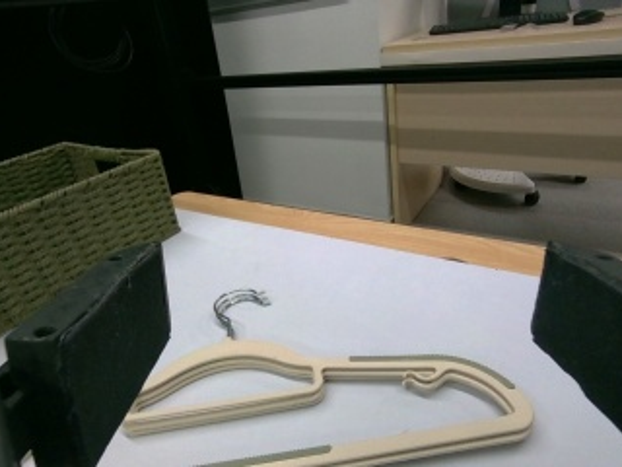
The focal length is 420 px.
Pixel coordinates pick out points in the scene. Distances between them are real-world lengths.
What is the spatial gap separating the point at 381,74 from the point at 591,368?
115.9 cm

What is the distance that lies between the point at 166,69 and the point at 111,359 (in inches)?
53.16

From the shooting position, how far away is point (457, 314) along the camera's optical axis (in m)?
0.382

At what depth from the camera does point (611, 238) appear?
4.962 feet

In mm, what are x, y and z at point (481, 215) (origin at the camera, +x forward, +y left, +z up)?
(1802, -728, 79)

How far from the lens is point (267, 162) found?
75.13 inches

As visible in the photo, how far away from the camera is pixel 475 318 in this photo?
14.76 inches

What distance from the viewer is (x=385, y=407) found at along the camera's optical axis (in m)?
0.305

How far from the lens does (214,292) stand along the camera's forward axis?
0.468m

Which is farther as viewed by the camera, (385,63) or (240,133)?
(240,133)

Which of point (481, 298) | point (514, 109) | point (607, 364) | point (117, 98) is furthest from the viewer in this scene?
point (514, 109)

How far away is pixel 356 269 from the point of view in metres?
0.472

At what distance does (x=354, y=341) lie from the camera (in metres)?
0.370

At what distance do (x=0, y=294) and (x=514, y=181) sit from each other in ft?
6.077

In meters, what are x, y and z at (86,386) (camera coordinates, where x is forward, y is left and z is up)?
(0.066, 0.035, -0.024)

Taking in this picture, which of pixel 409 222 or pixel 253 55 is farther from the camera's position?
pixel 409 222

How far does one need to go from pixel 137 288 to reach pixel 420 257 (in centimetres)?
42.2

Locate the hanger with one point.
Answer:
[339,399]
